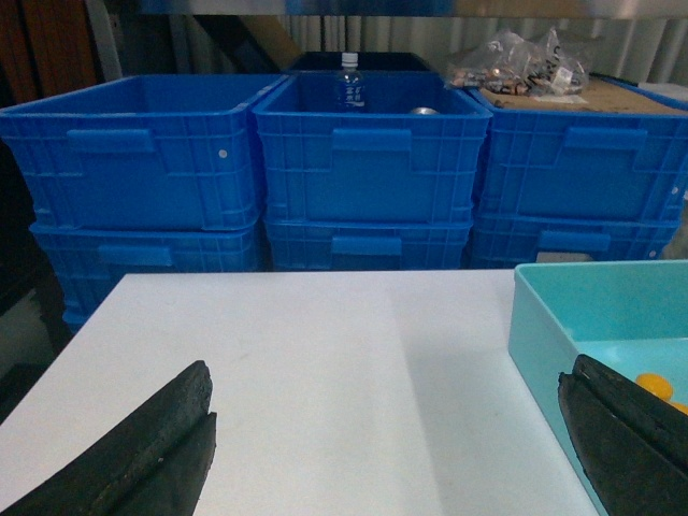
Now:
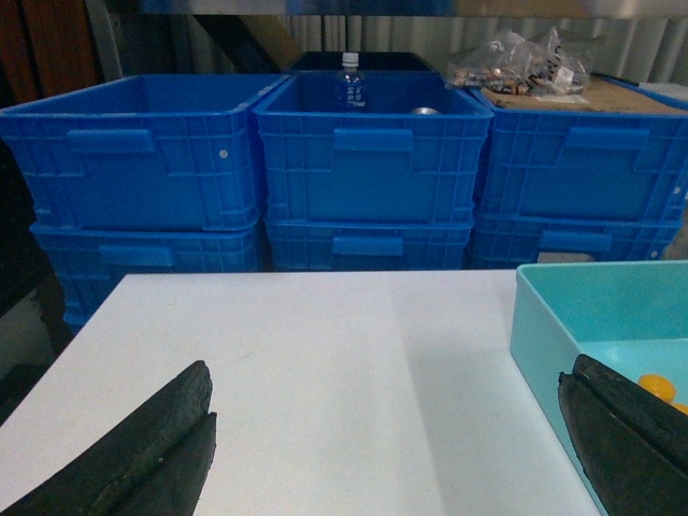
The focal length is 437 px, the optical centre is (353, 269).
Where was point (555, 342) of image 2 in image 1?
[553, 341]
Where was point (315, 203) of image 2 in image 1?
[314, 203]
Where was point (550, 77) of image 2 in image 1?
[549, 78]
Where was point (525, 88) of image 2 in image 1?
[523, 88]
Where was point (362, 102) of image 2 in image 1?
[362, 102]
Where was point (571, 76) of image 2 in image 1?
[570, 77]
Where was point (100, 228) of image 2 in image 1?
[99, 228]
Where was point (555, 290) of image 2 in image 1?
[553, 290]
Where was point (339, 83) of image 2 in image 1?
[338, 83]
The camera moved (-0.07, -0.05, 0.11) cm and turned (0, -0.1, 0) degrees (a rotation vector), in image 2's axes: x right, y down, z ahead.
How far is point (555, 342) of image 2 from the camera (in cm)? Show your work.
Same point in image 1: (553, 341)
Lens distortion: small
With the camera's turn undone = (553, 341) rotated by (0, 0.1, 0) degrees = (554, 341)
Parallax in x = 554 - 555 = -1 px, too small to triangulate
Depth by eye ≈ 35.5 cm
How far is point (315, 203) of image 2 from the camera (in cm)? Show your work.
Same point in image 1: (314, 203)
Lens distortion: small
With the camera's turn undone = (314, 203) rotated by (0, 0.1, 0) degrees = (315, 203)
Parallax in x = 315 - 315 = 0 px, too small to triangulate
Depth by eye ≈ 61.5 cm
